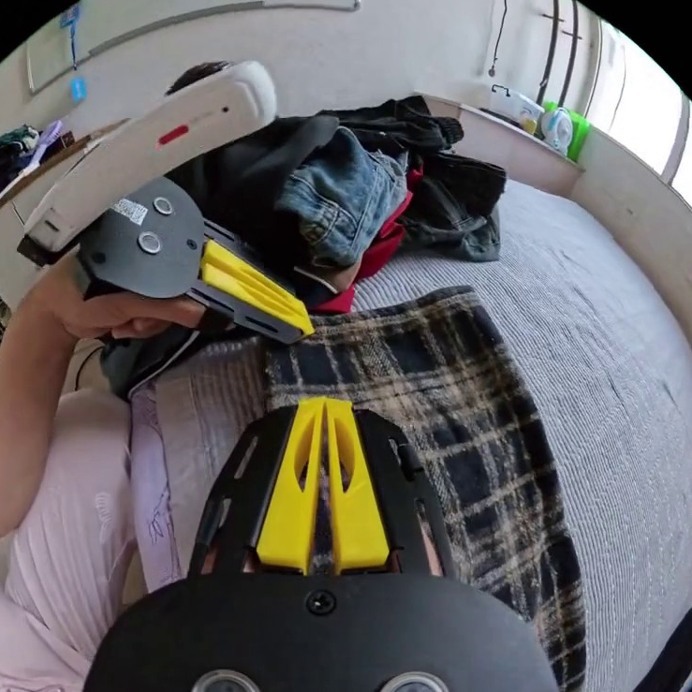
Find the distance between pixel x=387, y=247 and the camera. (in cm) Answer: Roughly 30.6 cm
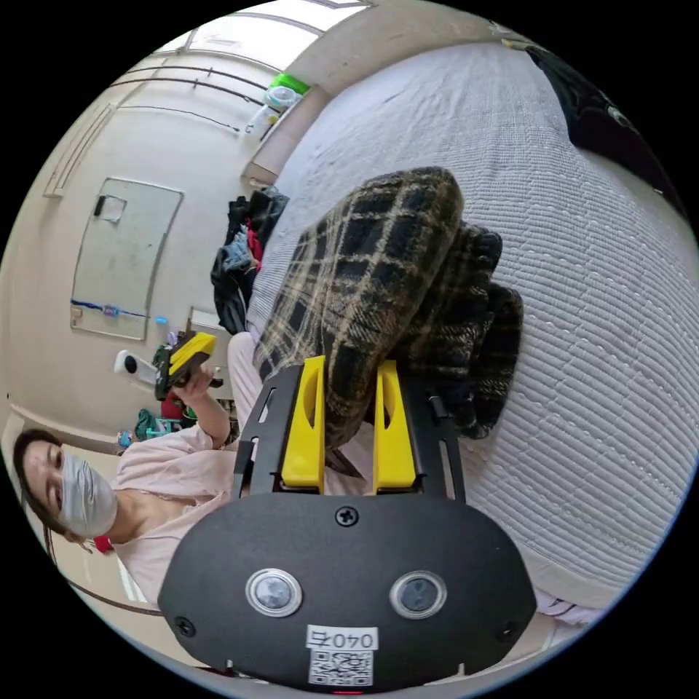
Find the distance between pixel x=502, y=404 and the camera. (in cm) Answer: Roughly 13.1 cm
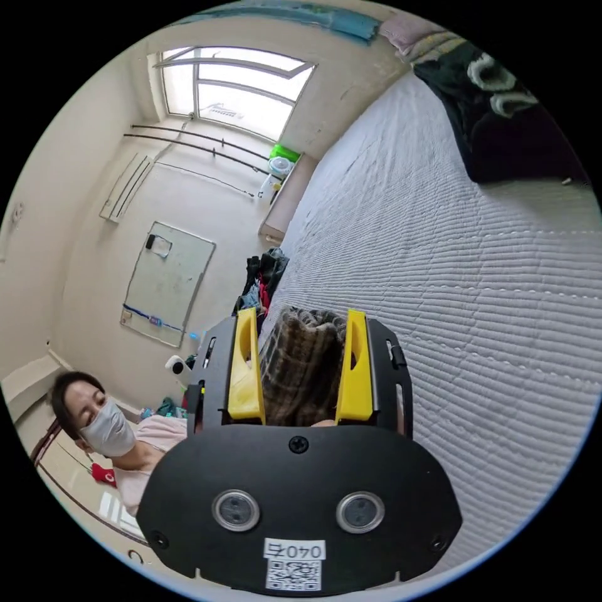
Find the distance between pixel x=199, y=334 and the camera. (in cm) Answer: Roughly 159.6 cm
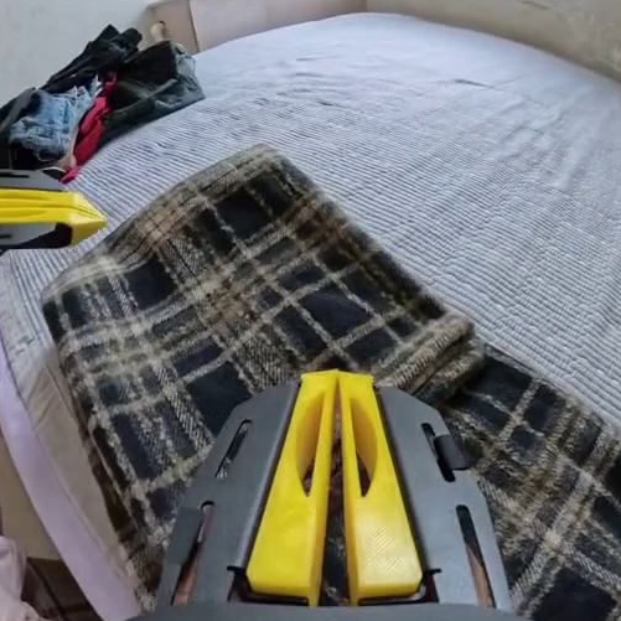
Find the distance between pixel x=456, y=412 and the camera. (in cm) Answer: Roughly 18.8 cm
